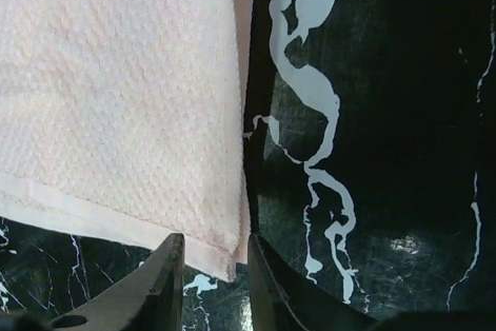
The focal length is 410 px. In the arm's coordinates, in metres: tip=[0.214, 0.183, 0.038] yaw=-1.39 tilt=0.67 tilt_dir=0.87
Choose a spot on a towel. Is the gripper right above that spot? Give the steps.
Towel: pixel (62, 71)
Spot straight below the gripper: (241, 219)
Gap right in the picture: about -0.082 m
Gap up in the picture: about 0.057 m
Picture right, in the arm's axes = (cos(yaw), sin(yaw)) = (cos(-1.39), sin(-1.39)) = (0.180, -0.984)
Picture up, in the arm's axes = (-sin(yaw), cos(yaw)) = (0.984, 0.180)
Move = gap right * picture right + gap up * picture up = -0.082 * (0.180, -0.984) + 0.057 * (0.984, 0.180) = (0.041, 0.091) m
Target = tip + move = (0.214, 0.183) + (0.041, 0.091) = (0.255, 0.274) m
Distance to move = sqrt(0.041^2 + 0.091^2) = 0.100 m
Lined up (within 0.02 m)? 0.100 >= 0.02, so no
